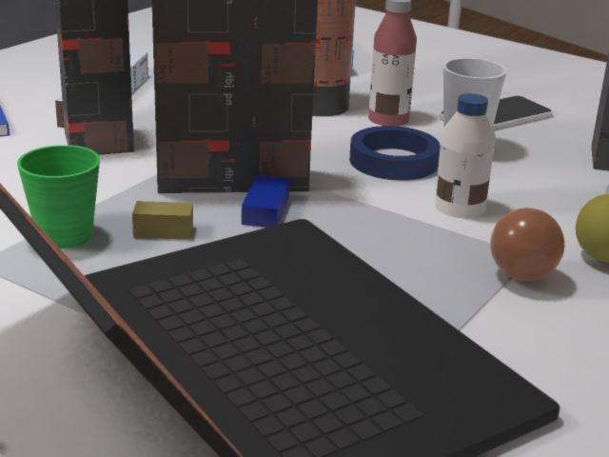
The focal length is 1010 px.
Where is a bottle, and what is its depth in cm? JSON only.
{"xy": [465, 159], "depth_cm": 101.4}
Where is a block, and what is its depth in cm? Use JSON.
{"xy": [163, 220], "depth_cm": 96.6}
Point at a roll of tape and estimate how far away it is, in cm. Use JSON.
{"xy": [394, 164], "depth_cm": 111.1}
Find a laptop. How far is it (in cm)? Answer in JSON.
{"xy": [298, 348], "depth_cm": 79.6}
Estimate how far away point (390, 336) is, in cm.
81.9
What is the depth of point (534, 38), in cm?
419.4
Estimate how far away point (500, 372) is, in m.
0.78
